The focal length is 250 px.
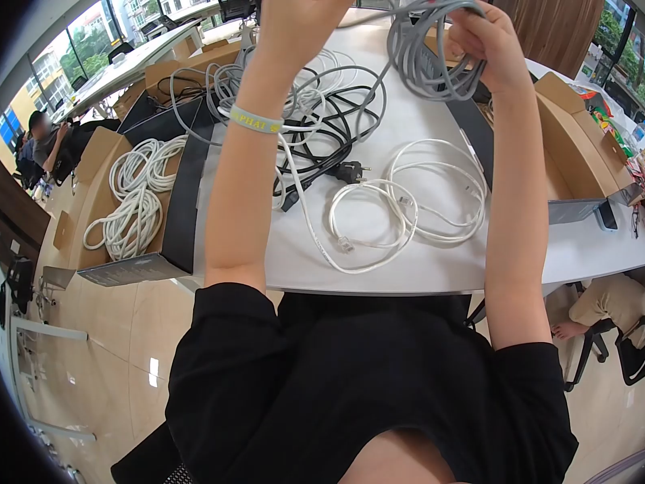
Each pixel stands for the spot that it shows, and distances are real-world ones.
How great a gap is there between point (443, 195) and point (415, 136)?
12.7 centimetres

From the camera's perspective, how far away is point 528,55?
2.735 ft

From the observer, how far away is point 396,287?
0.936 feet

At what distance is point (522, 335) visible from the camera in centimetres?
17.5

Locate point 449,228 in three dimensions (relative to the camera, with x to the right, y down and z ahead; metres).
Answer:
(0.175, -0.017, 0.310)

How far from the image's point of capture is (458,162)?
35.2 centimetres

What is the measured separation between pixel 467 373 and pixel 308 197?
300mm

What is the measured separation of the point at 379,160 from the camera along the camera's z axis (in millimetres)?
372

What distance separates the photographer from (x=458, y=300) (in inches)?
13.69

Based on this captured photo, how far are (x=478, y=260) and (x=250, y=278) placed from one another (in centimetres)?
28.6

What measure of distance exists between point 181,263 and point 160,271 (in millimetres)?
33

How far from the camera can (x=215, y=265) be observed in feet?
0.822

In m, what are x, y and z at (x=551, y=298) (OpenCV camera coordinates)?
(1.096, 0.310, 0.797)

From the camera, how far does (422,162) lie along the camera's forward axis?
1.168 feet

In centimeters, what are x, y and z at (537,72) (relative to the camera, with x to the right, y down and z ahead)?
(54.1, -43.3, 33.5)

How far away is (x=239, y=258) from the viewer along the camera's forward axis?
0.250 metres
